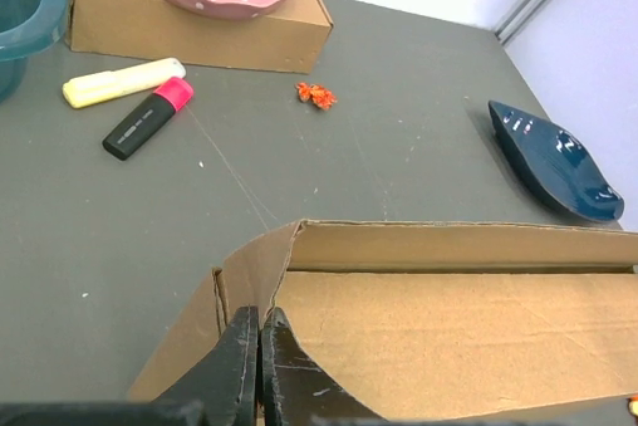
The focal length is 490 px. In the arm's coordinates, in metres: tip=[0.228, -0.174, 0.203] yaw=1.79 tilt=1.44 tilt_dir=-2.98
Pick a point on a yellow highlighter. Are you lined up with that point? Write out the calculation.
Yellow highlighter: at (91, 89)
Going straight down, the gripper lands at: (260, 320)
Error right in the image: about -0.082 m
Error up in the image: about 0.270 m
Image right, in the arm's axes = (cos(yaw), sin(yaw)) = (cos(1.79), sin(1.79)) = (-0.217, 0.976)
Image up, in the arm's axes = (-sin(yaw), cos(yaw)) = (-0.976, -0.217)
Move = error right * image right + error up * image up = -0.082 * (-0.217, 0.976) + 0.270 * (-0.976, -0.217) = (-0.246, -0.139) m
New position = tip + move = (0.228, -0.174) + (-0.246, -0.139) = (-0.018, -0.313) m
Length of the move = sqrt((-0.246)^2 + (-0.139)^2) = 0.283 m
Lined up (within 0.02 m)? 0.283 >= 0.02, so no
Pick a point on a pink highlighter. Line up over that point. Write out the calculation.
Pink highlighter: at (148, 117)
Going straight down, the gripper lands at: (260, 320)
Error right in the image: about -0.033 m
Error up in the image: about 0.258 m
Image right, in the arm's axes = (cos(yaw), sin(yaw)) = (cos(1.79), sin(1.79)) = (-0.217, 0.976)
Image up, in the arm's axes = (-sin(yaw), cos(yaw)) = (-0.976, -0.217)
Move = error right * image right + error up * image up = -0.033 * (-0.217, 0.976) + 0.258 * (-0.976, -0.217) = (-0.245, -0.088) m
New position = tip + move = (0.228, -0.174) + (-0.245, -0.088) = (-0.017, -0.262) m
Length of the move = sqrt((-0.245)^2 + (-0.088)^2) = 0.260 m
Lined up before the move (within 0.02 m)? 0.260 >= 0.02, so no
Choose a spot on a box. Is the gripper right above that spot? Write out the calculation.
Box: at (118, 18)
Going straight down, the gripper lands at: (260, 320)
Error right in the image: about -0.074 m
Error up in the image: about 0.338 m
Image right, in the arm's axes = (cos(yaw), sin(yaw)) = (cos(1.79), sin(1.79)) = (-0.217, 0.976)
Image up, in the arm's axes = (-sin(yaw), cos(yaw)) = (-0.976, -0.217)
Move = error right * image right + error up * image up = -0.074 * (-0.217, 0.976) + 0.338 * (-0.976, -0.217) = (-0.314, -0.146) m
New position = tip + move = (0.228, -0.174) + (-0.314, -0.146) = (-0.086, -0.320) m
Length of the move = sqrt((-0.314)^2 + (-0.146)^2) = 0.346 m
Lined up (within 0.02 m)? 0.346 >= 0.02, so no
